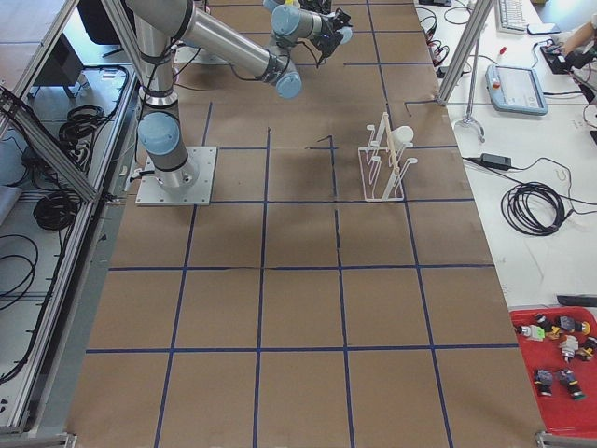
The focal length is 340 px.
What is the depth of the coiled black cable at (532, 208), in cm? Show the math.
Opposite edges: (502, 214), (562, 202)
Physical size ≈ 22.5 cm
Size in the image = √((562 − 502)² + (214 − 202)²) = 61 px
Depth = focal length × physical size / size in the image = 340 × 22.5 / 61 = 125.4 cm
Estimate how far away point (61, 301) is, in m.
1.70
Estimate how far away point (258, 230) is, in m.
1.13
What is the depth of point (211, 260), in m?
1.08
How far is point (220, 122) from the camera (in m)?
1.36
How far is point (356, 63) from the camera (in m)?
1.54
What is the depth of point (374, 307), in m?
1.00
